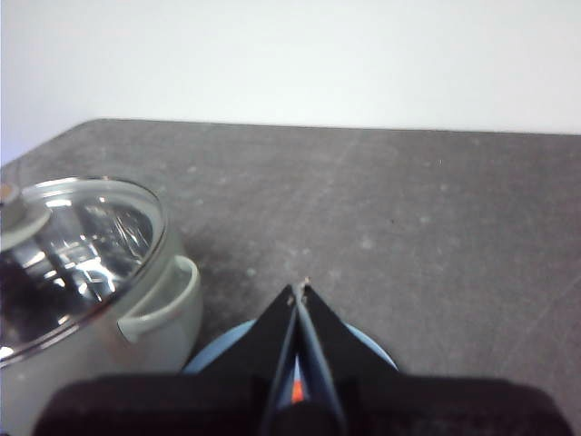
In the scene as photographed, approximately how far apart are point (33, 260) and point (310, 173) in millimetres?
393

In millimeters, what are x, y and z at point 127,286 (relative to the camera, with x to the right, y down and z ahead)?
(-121, 50, 293)

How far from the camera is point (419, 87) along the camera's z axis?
708 millimetres

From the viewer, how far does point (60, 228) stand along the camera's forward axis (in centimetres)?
43.7

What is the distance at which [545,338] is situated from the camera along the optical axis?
0.37m

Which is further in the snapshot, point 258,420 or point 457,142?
point 457,142

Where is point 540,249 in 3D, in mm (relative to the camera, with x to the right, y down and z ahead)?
(271, 36, 459)

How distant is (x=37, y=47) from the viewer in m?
0.93

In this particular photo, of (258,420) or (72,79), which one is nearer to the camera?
(258,420)

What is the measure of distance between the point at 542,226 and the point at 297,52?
499 mm

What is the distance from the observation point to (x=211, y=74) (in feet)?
2.74

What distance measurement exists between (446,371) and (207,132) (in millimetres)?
666

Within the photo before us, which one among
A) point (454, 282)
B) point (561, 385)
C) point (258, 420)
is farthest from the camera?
point (454, 282)

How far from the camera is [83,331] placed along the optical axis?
0.891ft

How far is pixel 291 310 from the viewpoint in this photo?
0.11m

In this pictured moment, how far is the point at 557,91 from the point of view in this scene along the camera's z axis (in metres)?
0.64

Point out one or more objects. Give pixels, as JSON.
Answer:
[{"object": "plate", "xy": [219, 349]}]

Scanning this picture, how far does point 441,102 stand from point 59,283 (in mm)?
631
